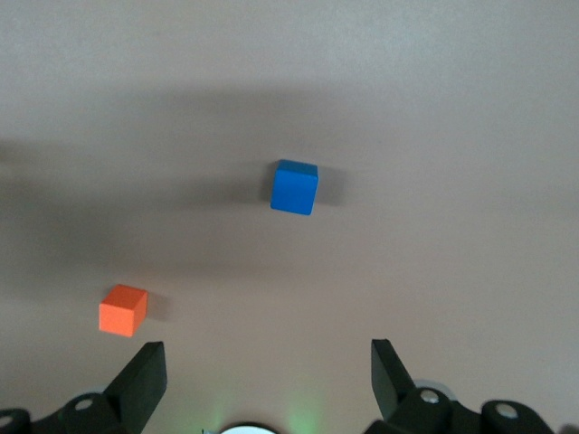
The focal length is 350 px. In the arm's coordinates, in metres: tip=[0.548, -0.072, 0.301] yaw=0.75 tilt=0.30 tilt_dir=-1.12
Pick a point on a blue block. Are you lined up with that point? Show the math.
Blue block: at (296, 178)
Where the gripper would land: (299, 182)
Offset right in the image ≈ -0.004 m
Offset up in the image ≈ 0.004 m
Image right, in the arm's axes = (cos(yaw), sin(yaw)) = (cos(0.75), sin(0.75)) = (0.732, 0.682)
Image up, in the arm's axes = (-sin(yaw), cos(yaw)) = (-0.682, 0.732)
Move = offset right × image right + offset up × image up = -0.004 × (0.732, 0.682) + 0.004 × (-0.682, 0.732) = (-0.006, 0.000) m
Target = tip + move = (0.548, -0.072) + (-0.006, 0.000) = (0.542, -0.072) m
Distance to move = √((-0.006)² + 0.000²) = 0.006 m
Lined up (within 0.02 m)? 0.006 < 0.02, so yes
